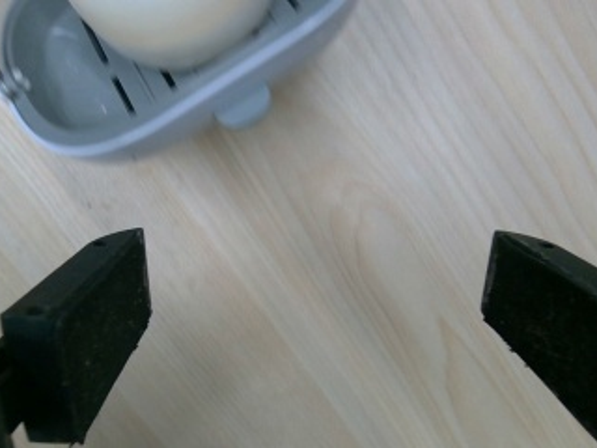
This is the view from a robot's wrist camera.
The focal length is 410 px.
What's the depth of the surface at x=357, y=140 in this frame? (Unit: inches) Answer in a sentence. From the lens, the surface at x=357, y=140 is about 7.4 inches away.
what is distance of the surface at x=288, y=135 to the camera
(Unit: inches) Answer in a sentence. The image puts the surface at x=288, y=135 at a depth of 7.3 inches.
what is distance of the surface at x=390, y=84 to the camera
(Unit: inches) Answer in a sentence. Looking through the camera, the surface at x=390, y=84 is about 7.3 inches away.
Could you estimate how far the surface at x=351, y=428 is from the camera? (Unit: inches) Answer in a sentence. The surface at x=351, y=428 sits 8.2 inches from the camera.
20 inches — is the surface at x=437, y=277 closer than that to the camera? yes
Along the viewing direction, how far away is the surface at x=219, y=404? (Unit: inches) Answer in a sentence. Looking through the camera, the surface at x=219, y=404 is about 7.9 inches away.
